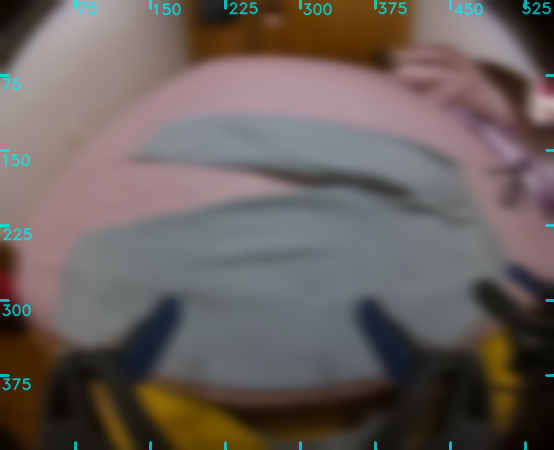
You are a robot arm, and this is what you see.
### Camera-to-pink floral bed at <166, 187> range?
0.250 metres.

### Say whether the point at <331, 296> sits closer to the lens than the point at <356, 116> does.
Yes.

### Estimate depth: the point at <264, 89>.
0.483 metres.

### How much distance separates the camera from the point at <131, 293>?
0.166 metres.

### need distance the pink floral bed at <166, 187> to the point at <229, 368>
0.226 metres.

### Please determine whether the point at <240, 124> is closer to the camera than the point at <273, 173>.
No.

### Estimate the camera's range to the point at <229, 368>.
0.130 metres.

